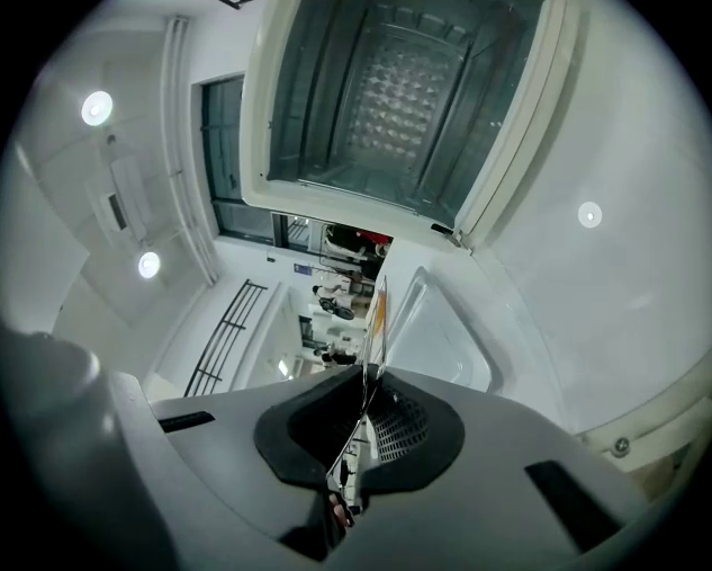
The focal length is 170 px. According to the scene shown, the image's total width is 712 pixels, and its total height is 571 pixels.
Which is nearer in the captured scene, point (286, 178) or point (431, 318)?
point (286, 178)

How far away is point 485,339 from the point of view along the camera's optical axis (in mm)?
125

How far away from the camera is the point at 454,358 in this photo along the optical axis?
15.8 centimetres

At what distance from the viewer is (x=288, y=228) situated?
135.99 inches

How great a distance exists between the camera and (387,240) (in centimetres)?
283.9

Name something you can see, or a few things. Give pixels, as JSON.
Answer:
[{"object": "rack wire", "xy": [223, 339]}]

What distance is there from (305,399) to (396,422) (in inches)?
1.92

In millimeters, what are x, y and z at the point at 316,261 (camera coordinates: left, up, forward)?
(864, 517, 3667)

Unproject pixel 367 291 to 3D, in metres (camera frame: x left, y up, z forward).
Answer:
(-0.254, -0.128, 3.807)

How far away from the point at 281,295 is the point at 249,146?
14.070 feet

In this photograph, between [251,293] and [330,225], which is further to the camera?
[251,293]

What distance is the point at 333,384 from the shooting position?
0.08 metres

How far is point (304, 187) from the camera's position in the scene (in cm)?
15.2

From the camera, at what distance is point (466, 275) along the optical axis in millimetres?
173

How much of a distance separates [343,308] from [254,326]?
197.1 centimetres

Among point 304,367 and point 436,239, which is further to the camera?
point 304,367

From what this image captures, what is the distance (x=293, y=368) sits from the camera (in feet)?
15.58

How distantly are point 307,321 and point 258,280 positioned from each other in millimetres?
1807
